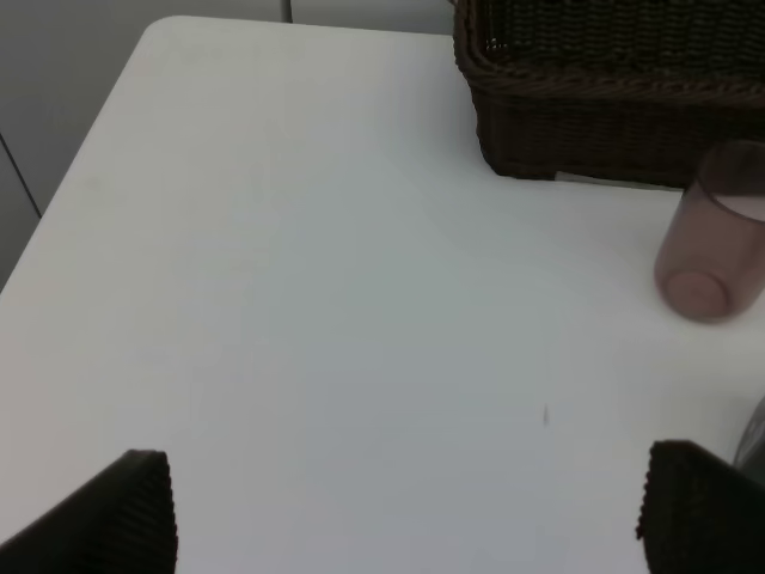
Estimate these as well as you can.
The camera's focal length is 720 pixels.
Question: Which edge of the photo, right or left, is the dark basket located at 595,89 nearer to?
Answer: right

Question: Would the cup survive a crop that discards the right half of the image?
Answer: no

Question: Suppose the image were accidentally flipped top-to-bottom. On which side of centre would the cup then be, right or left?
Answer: right

